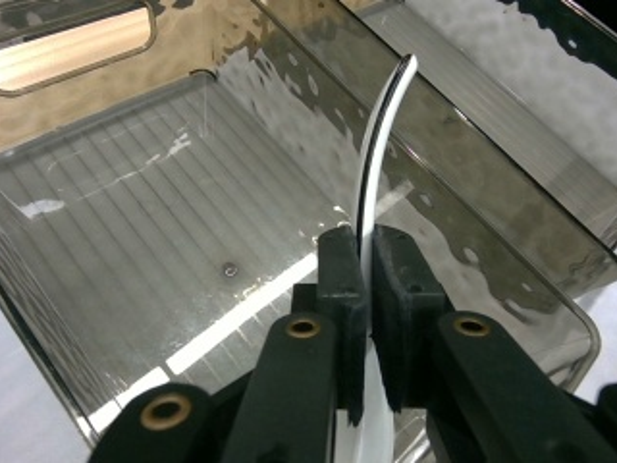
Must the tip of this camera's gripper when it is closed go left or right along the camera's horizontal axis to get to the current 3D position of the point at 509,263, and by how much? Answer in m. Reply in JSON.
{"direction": "right", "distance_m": 0.067}

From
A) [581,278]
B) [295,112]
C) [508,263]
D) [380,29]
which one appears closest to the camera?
[508,263]

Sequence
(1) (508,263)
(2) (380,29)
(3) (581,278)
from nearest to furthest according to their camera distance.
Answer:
(1) (508,263), (3) (581,278), (2) (380,29)

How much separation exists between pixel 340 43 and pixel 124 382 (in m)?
0.20

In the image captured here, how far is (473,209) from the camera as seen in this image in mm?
169

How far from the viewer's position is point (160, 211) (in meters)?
0.23

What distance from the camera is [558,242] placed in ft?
0.62

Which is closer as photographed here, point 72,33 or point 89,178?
point 72,33

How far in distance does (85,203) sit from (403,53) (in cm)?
25.6

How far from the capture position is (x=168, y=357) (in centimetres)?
19.6

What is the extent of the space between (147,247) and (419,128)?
6.10 inches

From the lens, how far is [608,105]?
0.911 feet

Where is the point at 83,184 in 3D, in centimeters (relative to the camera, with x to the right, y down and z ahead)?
(-12.1, -2.5, 23.0)

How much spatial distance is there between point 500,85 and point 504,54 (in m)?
0.02

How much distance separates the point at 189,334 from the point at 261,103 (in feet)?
0.46

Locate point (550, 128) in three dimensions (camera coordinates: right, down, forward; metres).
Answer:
(0.189, -0.081, 0.317)

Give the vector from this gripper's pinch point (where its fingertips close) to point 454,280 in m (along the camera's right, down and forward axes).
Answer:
(0.056, 0.016, 0.088)

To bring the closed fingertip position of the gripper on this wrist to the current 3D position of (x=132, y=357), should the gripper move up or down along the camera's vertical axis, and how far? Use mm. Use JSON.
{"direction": "down", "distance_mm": 50}

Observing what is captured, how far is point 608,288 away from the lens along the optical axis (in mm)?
257

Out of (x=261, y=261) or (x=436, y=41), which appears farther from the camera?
(x=436, y=41)

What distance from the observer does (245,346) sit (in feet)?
0.67

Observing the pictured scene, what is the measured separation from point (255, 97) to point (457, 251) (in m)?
0.15

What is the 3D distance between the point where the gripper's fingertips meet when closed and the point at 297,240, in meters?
0.12

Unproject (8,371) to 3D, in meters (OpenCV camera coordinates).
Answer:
(-0.128, 0.060, 0.184)

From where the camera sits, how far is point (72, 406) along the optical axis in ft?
0.38

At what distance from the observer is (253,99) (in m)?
0.26
